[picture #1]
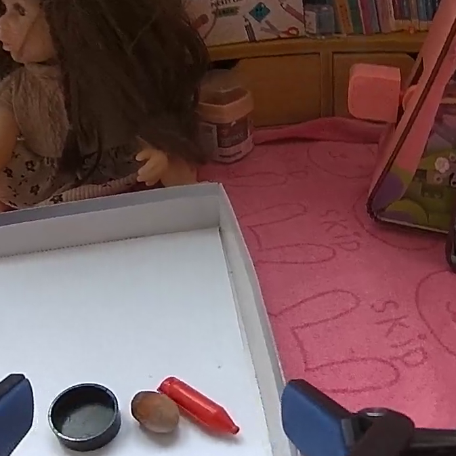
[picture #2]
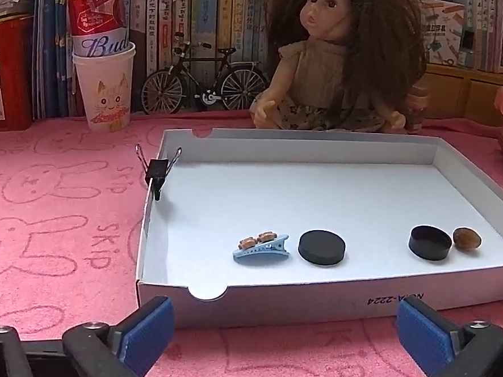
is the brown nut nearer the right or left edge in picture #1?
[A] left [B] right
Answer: A
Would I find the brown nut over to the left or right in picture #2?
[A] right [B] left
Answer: A
